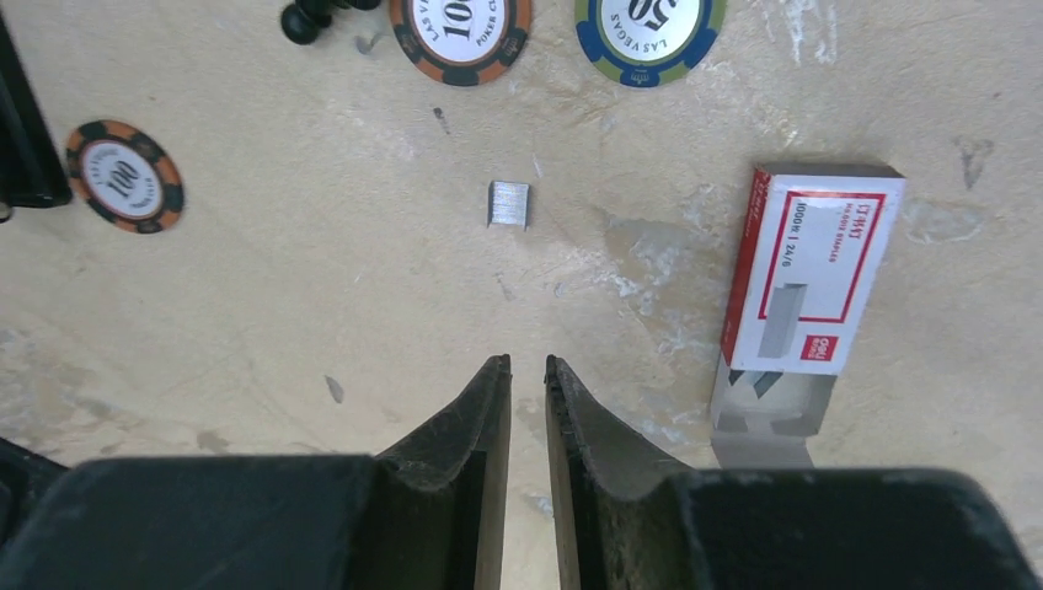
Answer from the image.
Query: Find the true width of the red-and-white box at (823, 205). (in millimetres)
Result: 39 mm
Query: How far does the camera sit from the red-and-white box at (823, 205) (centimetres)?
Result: 15.1 cm
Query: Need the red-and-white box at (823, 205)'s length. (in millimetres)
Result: 68 mm
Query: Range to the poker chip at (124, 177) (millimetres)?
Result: 183 mm
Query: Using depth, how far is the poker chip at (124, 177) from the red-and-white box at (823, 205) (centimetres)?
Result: 22.7 cm
